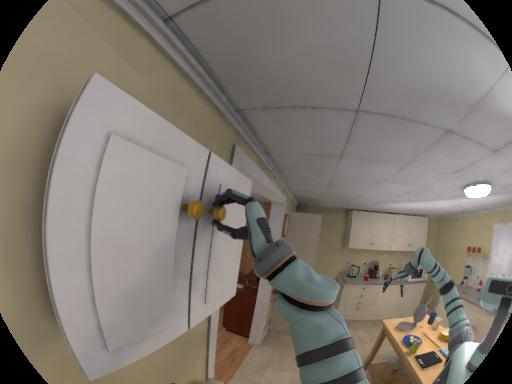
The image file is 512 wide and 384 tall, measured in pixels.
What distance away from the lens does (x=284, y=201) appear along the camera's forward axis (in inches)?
74.03

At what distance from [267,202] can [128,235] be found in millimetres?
3477

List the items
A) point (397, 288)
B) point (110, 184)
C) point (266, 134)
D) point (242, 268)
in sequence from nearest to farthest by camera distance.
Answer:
point (110, 184), point (266, 134), point (397, 288), point (242, 268)

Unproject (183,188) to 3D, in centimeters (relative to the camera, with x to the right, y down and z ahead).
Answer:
(-10.5, -0.5, 23.2)

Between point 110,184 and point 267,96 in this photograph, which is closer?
point 110,184

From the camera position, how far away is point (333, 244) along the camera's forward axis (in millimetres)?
3015

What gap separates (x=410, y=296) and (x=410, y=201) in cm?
205.0

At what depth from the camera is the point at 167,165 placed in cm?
19.8

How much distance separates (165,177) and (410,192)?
1844mm

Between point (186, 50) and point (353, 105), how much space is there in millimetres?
504

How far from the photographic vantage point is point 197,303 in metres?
0.27

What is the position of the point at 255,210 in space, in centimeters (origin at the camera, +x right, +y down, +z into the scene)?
(-0.1, 2.7, 24.9)

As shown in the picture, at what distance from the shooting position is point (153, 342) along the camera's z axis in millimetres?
156

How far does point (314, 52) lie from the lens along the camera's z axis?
0.920ft

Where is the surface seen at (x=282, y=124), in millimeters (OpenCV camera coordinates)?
(106, -271, 642)

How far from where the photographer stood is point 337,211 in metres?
3.11

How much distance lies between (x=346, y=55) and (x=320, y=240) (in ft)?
10.83

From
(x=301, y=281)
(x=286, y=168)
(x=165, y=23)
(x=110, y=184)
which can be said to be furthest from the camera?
(x=286, y=168)

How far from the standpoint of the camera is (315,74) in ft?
1.15

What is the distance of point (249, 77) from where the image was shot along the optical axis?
0.40 meters

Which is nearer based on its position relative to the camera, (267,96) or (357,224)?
(267,96)

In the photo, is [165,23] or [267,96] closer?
[165,23]

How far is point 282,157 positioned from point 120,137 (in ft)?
3.12
